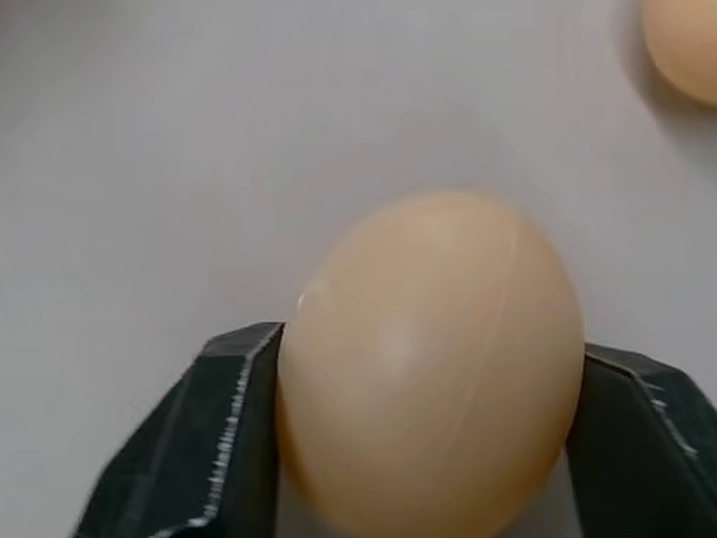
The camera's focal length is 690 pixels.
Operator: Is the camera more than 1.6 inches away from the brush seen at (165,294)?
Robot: I don't see any brush in this image.
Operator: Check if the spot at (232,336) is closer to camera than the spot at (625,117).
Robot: Yes.
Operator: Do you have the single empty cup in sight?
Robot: No.
